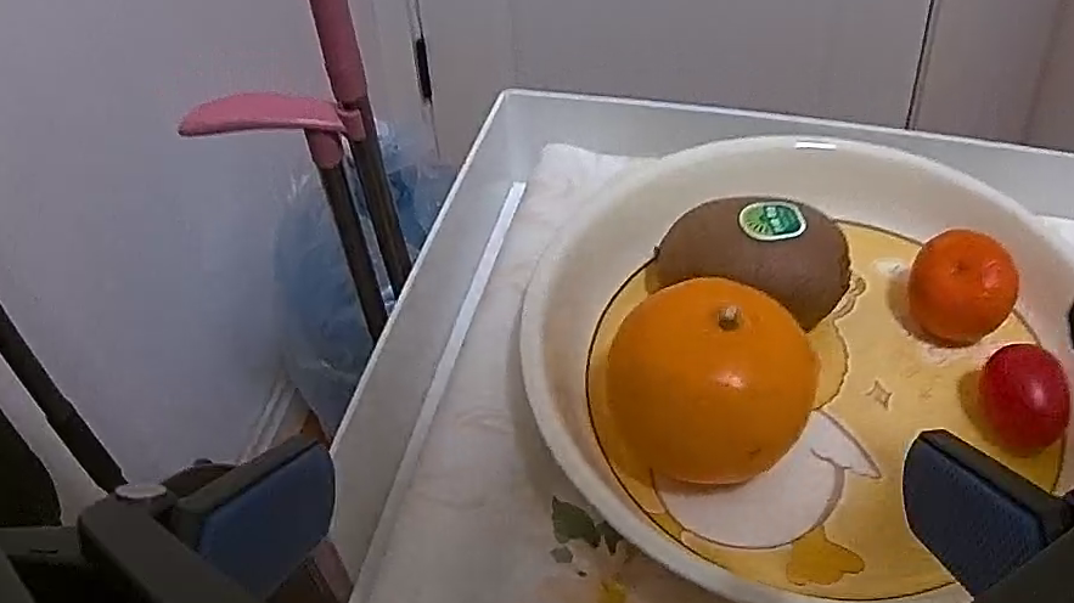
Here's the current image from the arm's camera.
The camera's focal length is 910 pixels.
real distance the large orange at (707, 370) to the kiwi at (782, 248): 6.6 centimeters.
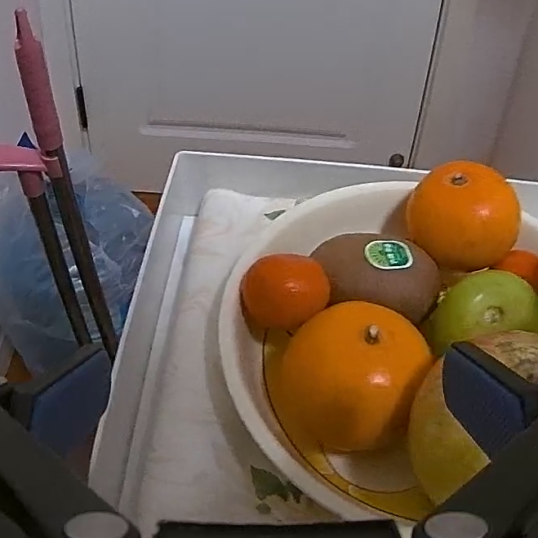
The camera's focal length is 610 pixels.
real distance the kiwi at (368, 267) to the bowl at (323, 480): 9.5 centimeters.
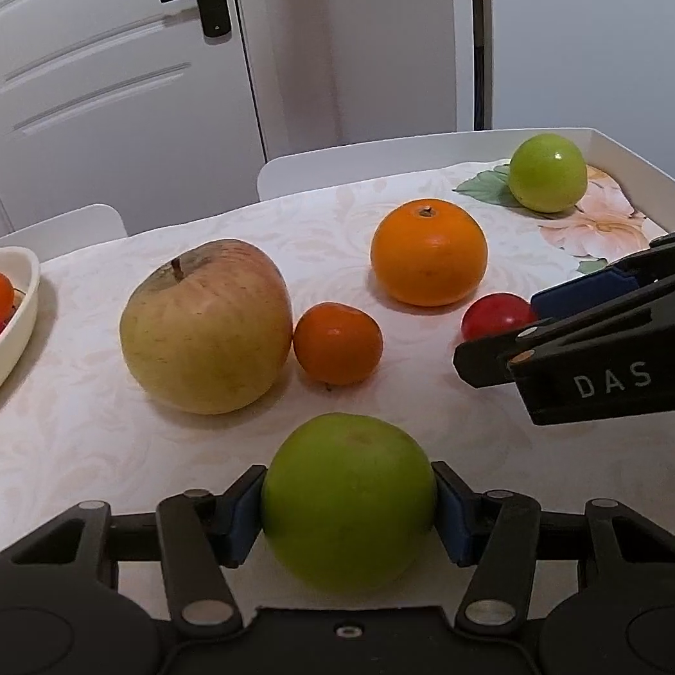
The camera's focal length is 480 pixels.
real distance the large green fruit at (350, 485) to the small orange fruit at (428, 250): 13.1 centimeters.
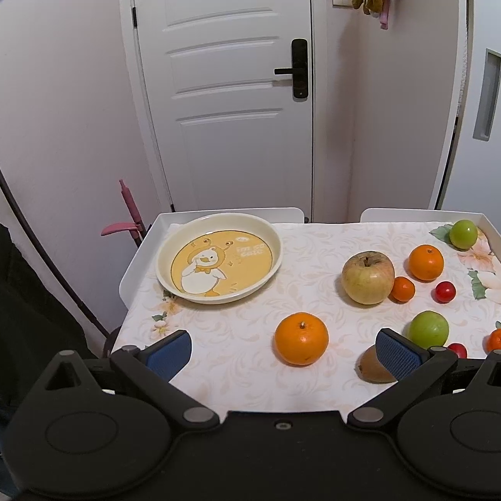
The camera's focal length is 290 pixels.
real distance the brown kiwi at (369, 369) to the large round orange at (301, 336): 8.3 centimeters.
